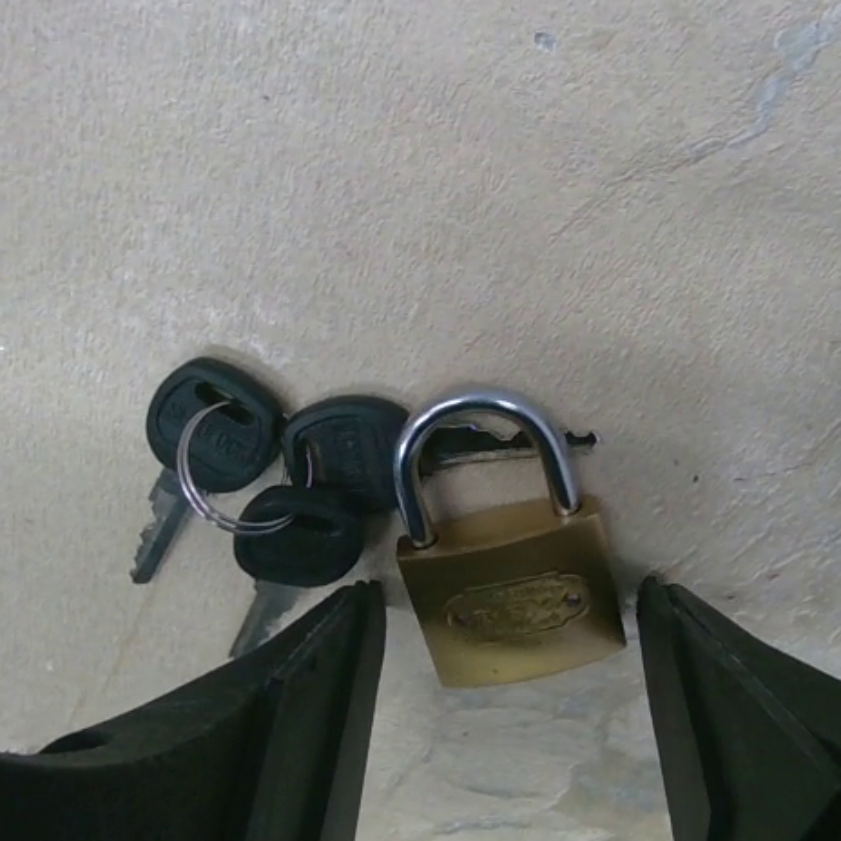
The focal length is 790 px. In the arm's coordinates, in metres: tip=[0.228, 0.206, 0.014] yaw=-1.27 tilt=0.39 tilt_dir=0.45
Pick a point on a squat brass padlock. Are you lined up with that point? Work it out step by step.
Squat brass padlock: pixel (510, 600)
Where the gripper would land: (513, 584)
Error right in the picture ≈ -0.001 m
Error up in the picture ≈ 0.000 m
Picture right, in the arm's axes = (cos(yaw), sin(yaw)) = (cos(-1.27), sin(-1.27)) = (0.296, -0.955)
Picture up, in the arm's axes = (-sin(yaw), cos(yaw)) = (0.955, 0.296)
Move = error right × picture right + error up × picture up = -0.001 × (0.296, -0.955) + 0.000 × (0.955, 0.296) = (0.000, 0.001) m
Target = tip + move = (0.228, 0.206) + (0.000, 0.001) = (0.228, 0.207) m
Length of the move = √(0.000² + 0.001²) = 0.001 m
Lined up (within 0.02 m)? 0.001 < 0.02, so yes
